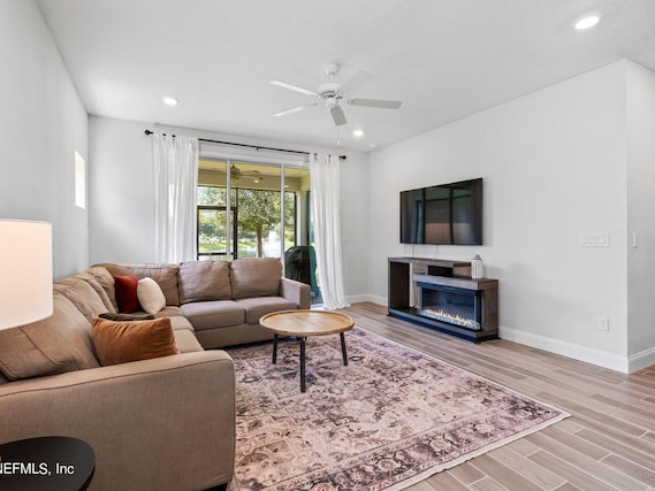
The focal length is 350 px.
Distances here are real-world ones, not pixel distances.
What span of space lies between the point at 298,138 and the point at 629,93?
3765 mm

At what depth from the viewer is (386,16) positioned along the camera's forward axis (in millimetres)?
2397

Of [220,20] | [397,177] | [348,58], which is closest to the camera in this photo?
[220,20]

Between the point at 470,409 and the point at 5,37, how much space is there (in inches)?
136

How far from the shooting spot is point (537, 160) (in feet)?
12.2

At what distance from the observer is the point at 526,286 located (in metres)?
3.83

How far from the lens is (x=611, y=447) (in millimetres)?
1993

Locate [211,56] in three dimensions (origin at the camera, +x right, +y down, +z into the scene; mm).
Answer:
(-971, -1569, 2877)

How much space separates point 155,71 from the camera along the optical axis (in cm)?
312

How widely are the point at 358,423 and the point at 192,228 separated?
348 centimetres

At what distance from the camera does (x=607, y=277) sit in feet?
10.5

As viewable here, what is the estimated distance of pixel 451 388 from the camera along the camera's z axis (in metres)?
2.73

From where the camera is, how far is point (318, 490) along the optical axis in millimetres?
1629

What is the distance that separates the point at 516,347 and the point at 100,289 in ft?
13.1

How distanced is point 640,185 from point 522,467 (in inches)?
110

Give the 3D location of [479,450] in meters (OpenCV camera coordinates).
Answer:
(0.83, 1.12, 1.95)

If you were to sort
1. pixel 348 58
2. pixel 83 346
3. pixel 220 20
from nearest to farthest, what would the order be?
pixel 83 346, pixel 220 20, pixel 348 58

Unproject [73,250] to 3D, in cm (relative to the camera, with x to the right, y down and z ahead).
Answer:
(-251, 5, 336)

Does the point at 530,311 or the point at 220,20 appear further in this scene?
the point at 530,311

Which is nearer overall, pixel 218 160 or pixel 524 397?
pixel 524 397

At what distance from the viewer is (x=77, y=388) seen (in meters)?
1.27

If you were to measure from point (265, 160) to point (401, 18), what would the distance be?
11.0ft
